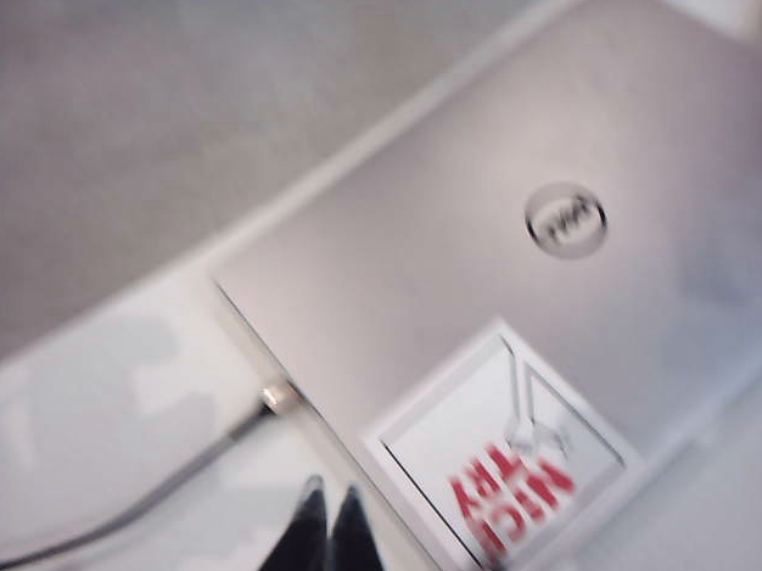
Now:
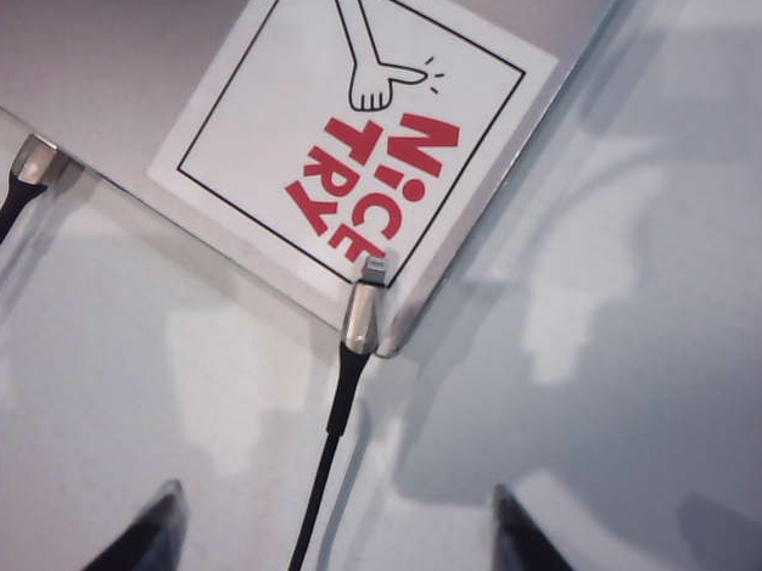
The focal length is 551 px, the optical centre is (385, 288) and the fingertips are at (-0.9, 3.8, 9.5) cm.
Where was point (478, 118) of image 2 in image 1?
[589, 482]
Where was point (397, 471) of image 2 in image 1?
out of view
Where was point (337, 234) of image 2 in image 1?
[477, 525]
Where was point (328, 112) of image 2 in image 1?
[489, 438]
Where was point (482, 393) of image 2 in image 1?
out of view
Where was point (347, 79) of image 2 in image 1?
[507, 422]
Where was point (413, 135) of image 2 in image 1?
[543, 475]
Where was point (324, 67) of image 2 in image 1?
[494, 408]
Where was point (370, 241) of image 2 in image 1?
[499, 538]
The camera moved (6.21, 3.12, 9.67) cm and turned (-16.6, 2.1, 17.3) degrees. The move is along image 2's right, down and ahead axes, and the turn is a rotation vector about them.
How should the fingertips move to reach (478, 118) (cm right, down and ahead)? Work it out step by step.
Match in image 1: (589, 482)
Lens distortion: small
With the camera's turn undone = (589, 482) rotated by (16.6, -2.1, -17.3) degrees = (581, 254)
Parallax in y = 254 - 118 = 136 px
Pixels from centre = 254 - 288 = -34 px
Depth = (focal length * move down - pixels from centre * move ahead) / parallax = (551 * 3.12 - (-34) * 9.67) / 136 = (1719.12 - (-328.78)) / 136 = 2047.9 / 136 = 15.1 cm
Right of the camera = (x - centre x) * depth / focal length = (478 - 385) * 15.1 / 551 = 2.5 cm
Down from the camera = (y - centre y) * depth / focal length = (118 - 288) * 15.1 / 551 = -4.7 cm
From the fingertips = (right, down, depth) - fingertips = (2.5, -4.7, 15.1) - (-0.9, 3.8, 9.5) = (3.4, -8.5, 5.6) cm
Between the fingers? no
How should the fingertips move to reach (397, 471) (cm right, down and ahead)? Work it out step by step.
Match in image 1: out of view, so can't triangulate
Depth by eye ≈ 17.2 cm
Right of the camera = (x - centre x) * depth / focal length = (397 - 385) * 17.2 / 551 = 0.4 cm
Down from the camera = (y - centre y) * depth / focal length = (471 - 288) * 17.2 / 551 = 5.7 cm
From the fingertips = (right, down, depth) - fingertips = (0.4, 5.7, 17.2) - (-0.9, 3.8, 9.5) = (1.3, 1.9, 7.7) cm
Between the fingers? no
